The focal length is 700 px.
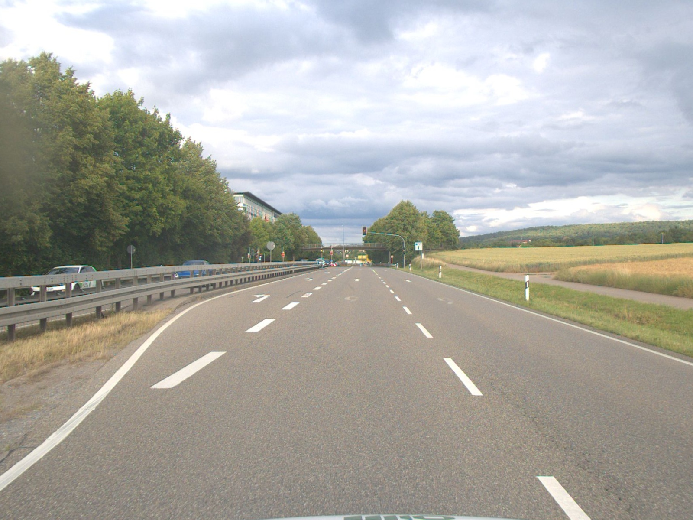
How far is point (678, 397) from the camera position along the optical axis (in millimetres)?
7781

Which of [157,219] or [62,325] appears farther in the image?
[157,219]

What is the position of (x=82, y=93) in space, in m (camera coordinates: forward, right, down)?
(42.09, -15.74, -9.46)

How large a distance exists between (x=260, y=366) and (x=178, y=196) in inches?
2068

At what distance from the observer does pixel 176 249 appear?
238ft

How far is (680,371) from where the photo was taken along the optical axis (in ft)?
31.3

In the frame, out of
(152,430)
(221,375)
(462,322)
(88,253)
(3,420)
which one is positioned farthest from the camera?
(88,253)

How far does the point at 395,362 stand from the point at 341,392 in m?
2.46

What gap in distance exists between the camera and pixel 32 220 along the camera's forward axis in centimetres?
3856

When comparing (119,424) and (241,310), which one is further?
(241,310)

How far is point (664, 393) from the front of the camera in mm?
7964

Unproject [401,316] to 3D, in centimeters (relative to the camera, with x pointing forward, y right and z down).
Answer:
(1865, 147, 144)

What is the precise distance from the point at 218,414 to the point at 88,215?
41.8 metres

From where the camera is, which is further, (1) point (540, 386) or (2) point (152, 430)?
(1) point (540, 386)

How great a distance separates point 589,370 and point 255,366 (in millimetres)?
4638

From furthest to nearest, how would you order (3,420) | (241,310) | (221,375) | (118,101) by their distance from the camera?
(118,101), (241,310), (221,375), (3,420)

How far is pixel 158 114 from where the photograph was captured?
59012mm

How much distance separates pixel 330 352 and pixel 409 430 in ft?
17.1

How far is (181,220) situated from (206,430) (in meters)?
57.9

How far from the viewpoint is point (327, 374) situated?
9235mm

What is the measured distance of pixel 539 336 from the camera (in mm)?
13922

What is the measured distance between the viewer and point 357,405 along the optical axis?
722 centimetres

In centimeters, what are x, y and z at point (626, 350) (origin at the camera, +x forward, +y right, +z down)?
(1173, 474, 146)
